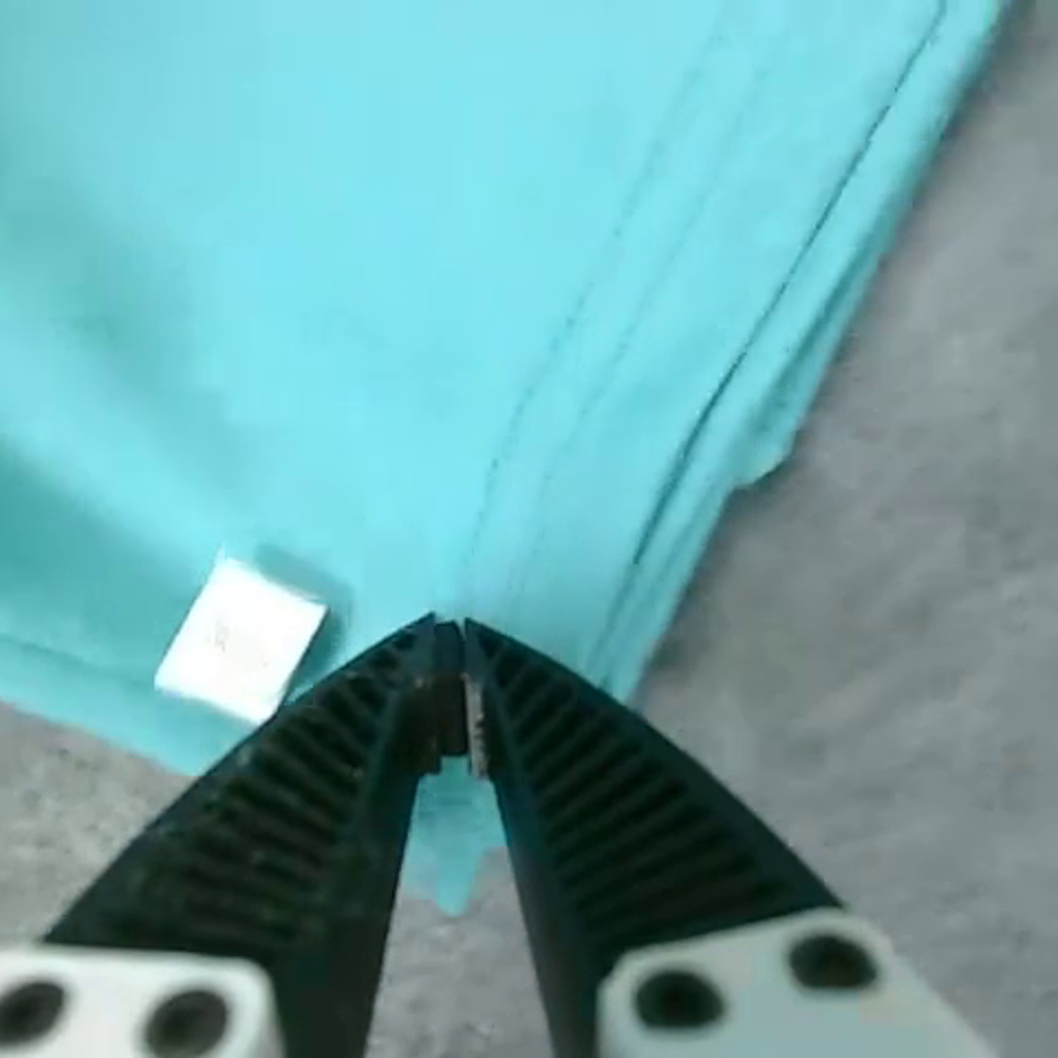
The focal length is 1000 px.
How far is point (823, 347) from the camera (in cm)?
13.6
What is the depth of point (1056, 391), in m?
0.142
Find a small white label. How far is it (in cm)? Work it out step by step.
Pixel: (241, 640)
Edges: (211, 702), (273, 582)
Size in the image = √((273 - 211)² + (702 - 582)²) = 135 px
Real size ≈ 2.1 cm
Depth = focal length · real size / size in the image = 1000 · 2.1 / 135 = 15.6 cm
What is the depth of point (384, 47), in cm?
12.8
